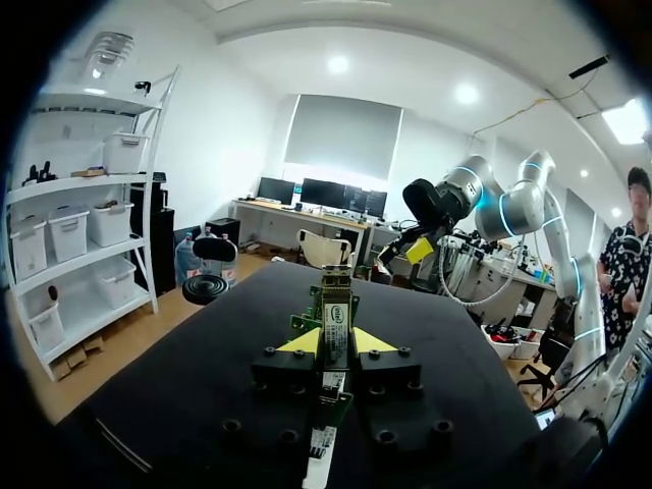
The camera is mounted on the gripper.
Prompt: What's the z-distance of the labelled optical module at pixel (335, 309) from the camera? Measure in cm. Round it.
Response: 11 cm.

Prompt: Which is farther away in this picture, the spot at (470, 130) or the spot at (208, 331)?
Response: The spot at (470, 130).

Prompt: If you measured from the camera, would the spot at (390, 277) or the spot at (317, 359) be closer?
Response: The spot at (317, 359).

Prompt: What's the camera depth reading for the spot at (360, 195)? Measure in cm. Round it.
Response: 288 cm.

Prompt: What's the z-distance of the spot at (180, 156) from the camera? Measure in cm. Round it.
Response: 158 cm.

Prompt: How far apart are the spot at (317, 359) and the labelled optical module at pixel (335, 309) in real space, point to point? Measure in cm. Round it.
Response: 3 cm.

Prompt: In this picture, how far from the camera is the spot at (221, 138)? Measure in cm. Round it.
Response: 204 cm.

